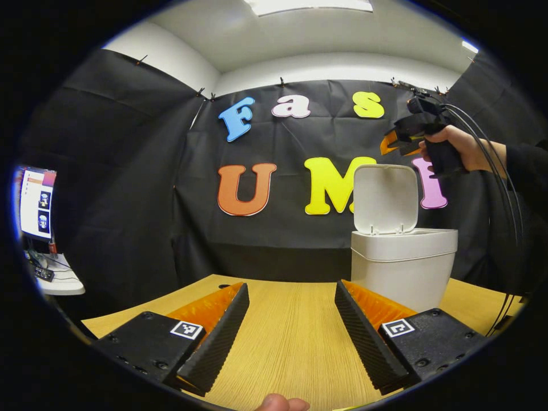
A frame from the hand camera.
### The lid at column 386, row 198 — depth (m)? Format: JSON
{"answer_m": 0.384}

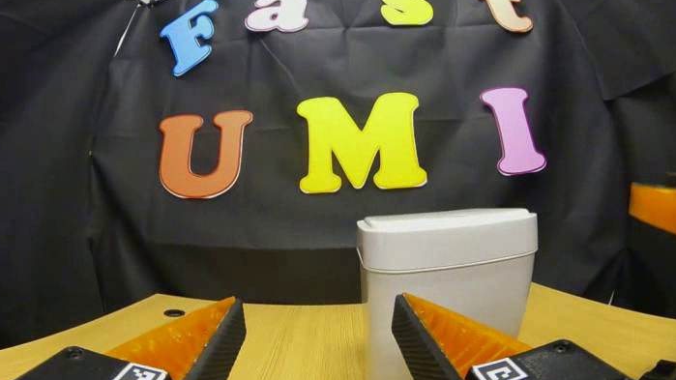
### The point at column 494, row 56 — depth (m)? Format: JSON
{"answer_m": 0.820}

